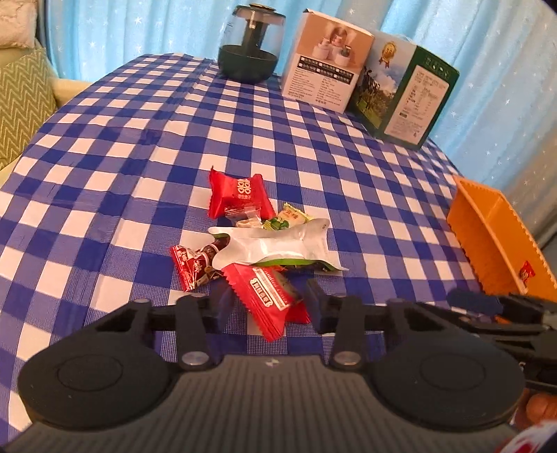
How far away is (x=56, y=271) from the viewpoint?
0.466ft

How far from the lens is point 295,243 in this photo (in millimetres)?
196

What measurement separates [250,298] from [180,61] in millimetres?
571

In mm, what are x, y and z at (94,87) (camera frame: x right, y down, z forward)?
(-305, -229, 326)

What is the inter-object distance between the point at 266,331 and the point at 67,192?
0.214 meters

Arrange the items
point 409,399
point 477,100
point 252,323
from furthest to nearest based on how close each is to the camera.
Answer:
point 477,100 → point 252,323 → point 409,399

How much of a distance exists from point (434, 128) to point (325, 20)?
23.26 inches

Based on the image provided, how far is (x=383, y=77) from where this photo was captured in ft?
1.304

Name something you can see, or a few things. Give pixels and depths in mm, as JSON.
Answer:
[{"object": "dark round jar", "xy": [249, 45], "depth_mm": 429}, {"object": "dark red candy", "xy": [195, 265], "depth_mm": 168}, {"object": "red packet", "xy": [269, 299], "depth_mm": 137}, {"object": "white box", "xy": [327, 59], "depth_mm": 403}, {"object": "green box", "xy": [407, 94], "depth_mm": 373}]

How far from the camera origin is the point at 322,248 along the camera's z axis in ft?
0.715

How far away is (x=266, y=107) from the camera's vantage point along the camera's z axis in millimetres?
400

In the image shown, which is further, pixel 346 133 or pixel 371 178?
pixel 346 133

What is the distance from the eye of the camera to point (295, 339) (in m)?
0.168

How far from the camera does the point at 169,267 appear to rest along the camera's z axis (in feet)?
0.583

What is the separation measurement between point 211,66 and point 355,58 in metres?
0.311

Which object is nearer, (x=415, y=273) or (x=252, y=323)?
(x=252, y=323)

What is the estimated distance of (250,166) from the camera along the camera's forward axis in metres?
0.280

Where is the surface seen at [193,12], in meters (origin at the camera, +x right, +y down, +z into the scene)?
(-0.244, -0.649, 0.589)
